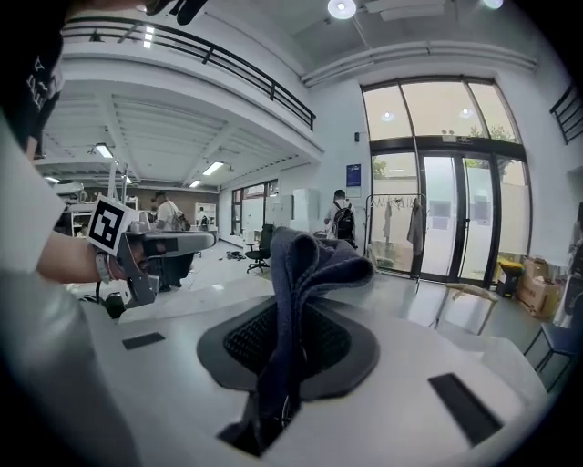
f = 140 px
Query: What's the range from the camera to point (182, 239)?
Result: About 172 mm.
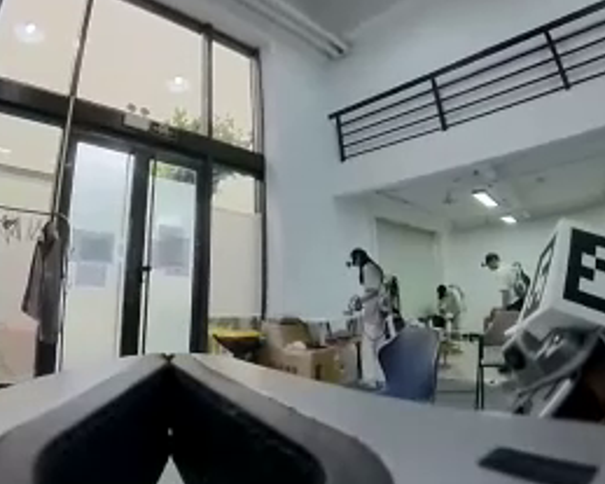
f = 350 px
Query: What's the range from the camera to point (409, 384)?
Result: About 1983 mm.
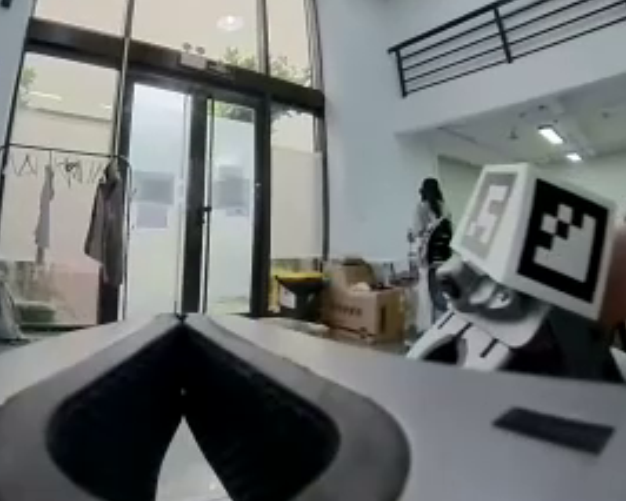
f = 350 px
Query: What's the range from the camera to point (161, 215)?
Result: About 2840 mm.
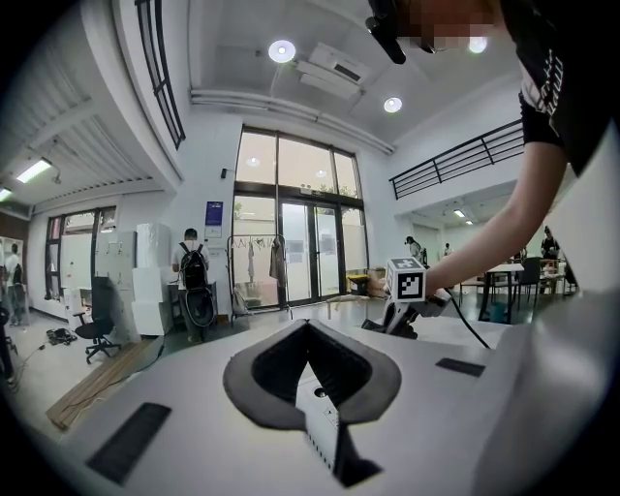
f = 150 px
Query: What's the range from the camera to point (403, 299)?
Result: About 242 mm.
